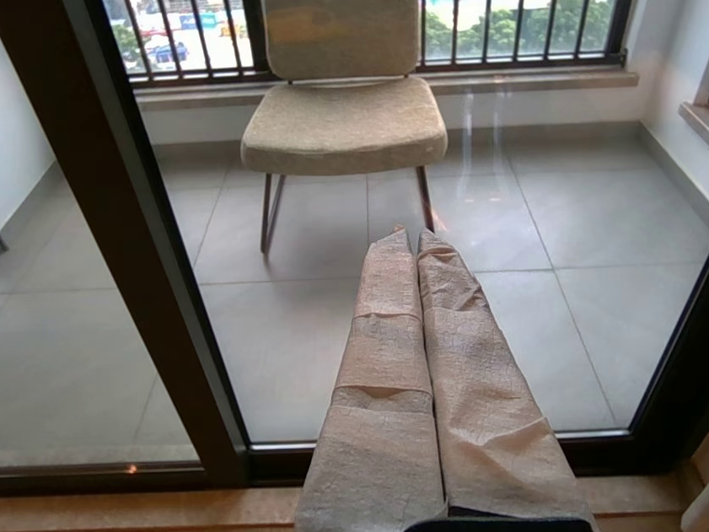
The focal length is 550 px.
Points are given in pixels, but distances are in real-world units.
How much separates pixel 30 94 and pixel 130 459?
831mm

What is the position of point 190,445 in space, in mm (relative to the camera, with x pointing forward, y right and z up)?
(1142, -340, -375)

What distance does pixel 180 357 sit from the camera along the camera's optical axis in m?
0.912

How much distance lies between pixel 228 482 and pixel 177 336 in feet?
1.486

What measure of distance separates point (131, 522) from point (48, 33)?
0.963 m

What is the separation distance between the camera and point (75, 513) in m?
1.154

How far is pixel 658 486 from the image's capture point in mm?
1049

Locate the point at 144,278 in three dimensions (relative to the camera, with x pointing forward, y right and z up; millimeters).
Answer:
(806, -304, -19)

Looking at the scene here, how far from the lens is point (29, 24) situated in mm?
584

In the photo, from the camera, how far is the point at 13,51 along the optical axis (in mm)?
602

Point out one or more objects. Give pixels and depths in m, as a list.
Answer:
- wooden sill (36, 519): 1.140 m

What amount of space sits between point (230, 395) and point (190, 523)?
1.034 ft

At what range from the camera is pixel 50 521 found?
113.7cm

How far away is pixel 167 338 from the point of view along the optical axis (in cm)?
88.3

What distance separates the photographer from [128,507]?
116.3 centimetres
